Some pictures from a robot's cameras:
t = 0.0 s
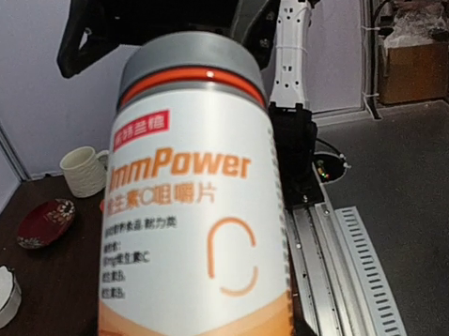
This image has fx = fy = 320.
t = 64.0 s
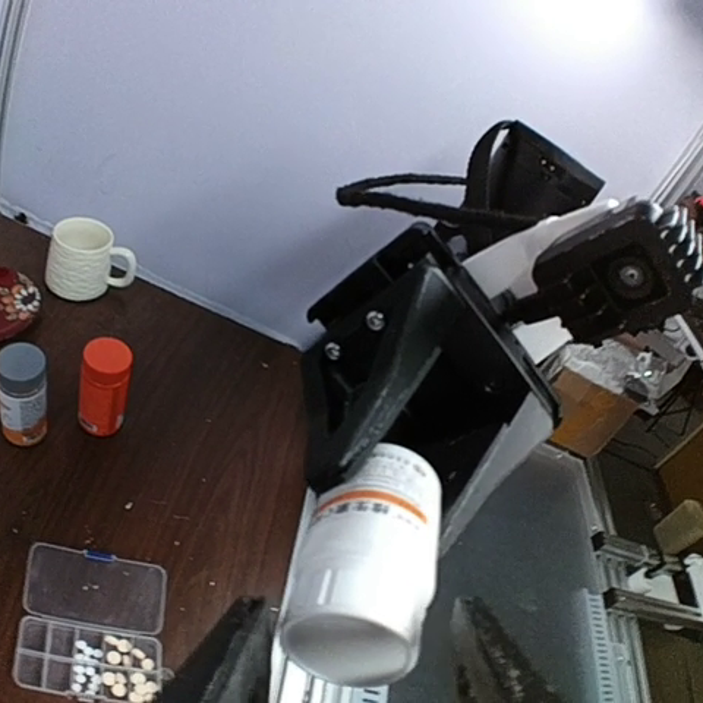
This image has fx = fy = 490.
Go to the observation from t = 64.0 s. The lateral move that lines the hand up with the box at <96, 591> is 24.4 centimetres to the left.
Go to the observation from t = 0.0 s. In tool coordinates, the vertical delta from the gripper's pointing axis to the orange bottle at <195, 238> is 4.7 centimetres up.
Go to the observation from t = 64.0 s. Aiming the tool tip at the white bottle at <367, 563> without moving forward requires 0.1 centimetres to the right and 1.3 centimetres up.
